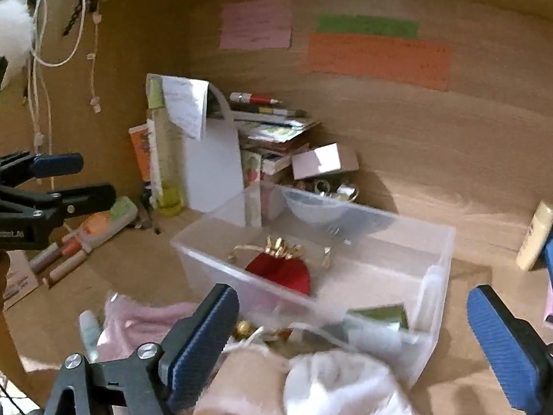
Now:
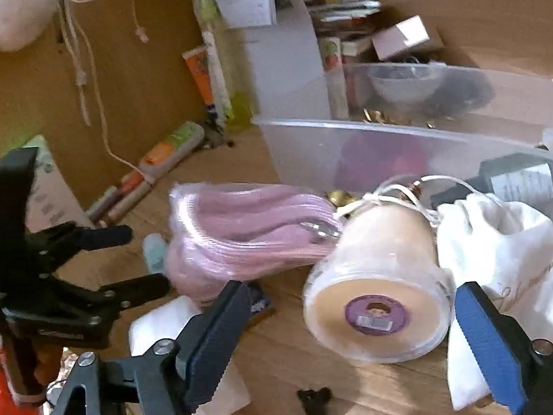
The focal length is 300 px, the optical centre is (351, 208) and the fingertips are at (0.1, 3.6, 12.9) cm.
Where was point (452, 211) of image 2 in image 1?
[299, 365]
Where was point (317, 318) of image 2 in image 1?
out of view
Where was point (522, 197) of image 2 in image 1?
[373, 348]
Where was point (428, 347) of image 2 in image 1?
out of view
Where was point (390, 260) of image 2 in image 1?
[246, 399]
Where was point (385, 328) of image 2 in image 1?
out of view
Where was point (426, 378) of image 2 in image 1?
out of view
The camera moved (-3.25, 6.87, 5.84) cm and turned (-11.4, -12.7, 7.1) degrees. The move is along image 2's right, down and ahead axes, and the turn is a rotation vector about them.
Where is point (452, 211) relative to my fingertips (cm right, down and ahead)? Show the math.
Match in image 1: (299, 365)
Lens distortion: too large to triangulate
Estimated depth ≈ 14.5 cm
Right of the camera ≈ 5.1 cm
Down from the camera ≈ 0.2 cm
From the fingertips = (right, down, depth) - fingertips = (5.1, 0.2, 14.5) - (0.1, 3.6, 12.9) = (5.0, -3.4, 1.6) cm
Is that point where the fingertips would close? no
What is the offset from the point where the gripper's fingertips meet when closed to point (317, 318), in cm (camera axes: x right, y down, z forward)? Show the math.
Match in image 1: out of view, so can't triangulate
Estimated depth ≈ 12.7 cm
Right of the camera ≈ -1.5 cm
Down from the camera ≈ 4.9 cm
From the fingertips = (right, down, depth) - fingertips = (-1.5, 4.9, 12.7) - (0.1, 3.6, 12.9) = (-1.6, 1.3, -0.2) cm
Is that point where the fingertips would close? maybe
